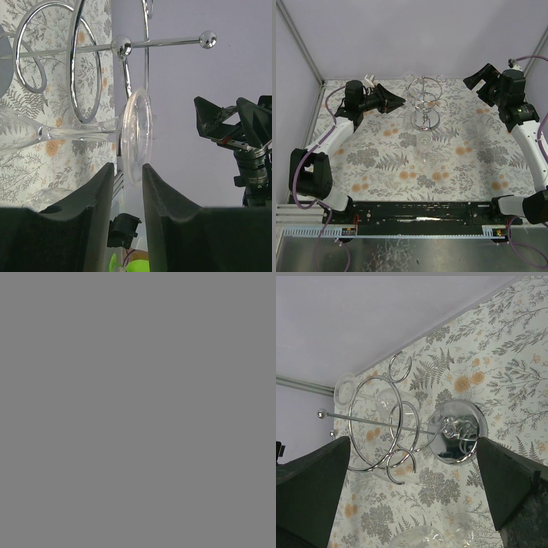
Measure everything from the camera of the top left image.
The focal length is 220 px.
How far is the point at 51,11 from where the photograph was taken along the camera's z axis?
44.5 cm

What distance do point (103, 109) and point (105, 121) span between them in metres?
0.041

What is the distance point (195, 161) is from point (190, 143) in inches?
2.92

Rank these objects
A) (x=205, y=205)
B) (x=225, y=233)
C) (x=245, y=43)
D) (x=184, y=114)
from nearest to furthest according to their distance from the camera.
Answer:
(x=225, y=233)
(x=245, y=43)
(x=184, y=114)
(x=205, y=205)

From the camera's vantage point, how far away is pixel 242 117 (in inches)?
12.65

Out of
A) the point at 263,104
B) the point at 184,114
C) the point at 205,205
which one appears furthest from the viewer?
the point at 205,205

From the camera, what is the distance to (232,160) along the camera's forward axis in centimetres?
79.8

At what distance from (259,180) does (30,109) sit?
44.7 cm

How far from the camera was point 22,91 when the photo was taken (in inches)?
15.14

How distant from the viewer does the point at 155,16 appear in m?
0.740

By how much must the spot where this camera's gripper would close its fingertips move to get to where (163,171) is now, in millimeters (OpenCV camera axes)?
(117, 122, 740)

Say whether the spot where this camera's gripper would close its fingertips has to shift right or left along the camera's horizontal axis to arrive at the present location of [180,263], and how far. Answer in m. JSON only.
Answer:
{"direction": "right", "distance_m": 0.016}

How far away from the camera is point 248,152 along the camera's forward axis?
0.388 meters

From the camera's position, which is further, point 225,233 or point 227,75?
point 227,75

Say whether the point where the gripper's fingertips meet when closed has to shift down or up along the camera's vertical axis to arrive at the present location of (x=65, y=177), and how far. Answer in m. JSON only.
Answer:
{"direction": "down", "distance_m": 0.079}

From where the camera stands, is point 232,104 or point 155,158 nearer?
point 232,104

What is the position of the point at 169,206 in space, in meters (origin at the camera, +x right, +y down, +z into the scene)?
(0.012, 0.025, 0.077)

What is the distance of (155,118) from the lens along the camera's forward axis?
836 mm

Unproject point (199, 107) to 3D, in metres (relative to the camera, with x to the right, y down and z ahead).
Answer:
(0.116, -0.052, 0.402)

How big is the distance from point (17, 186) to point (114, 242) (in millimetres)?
327

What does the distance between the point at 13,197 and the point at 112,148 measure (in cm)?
46.1

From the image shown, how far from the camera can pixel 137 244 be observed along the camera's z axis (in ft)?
1.980

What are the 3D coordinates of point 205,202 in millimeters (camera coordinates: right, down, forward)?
(278, 262, 873)

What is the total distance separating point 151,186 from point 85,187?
0.030m

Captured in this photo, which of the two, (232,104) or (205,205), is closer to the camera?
(232,104)

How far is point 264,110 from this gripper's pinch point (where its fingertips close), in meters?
0.279

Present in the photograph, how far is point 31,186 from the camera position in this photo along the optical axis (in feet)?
1.383
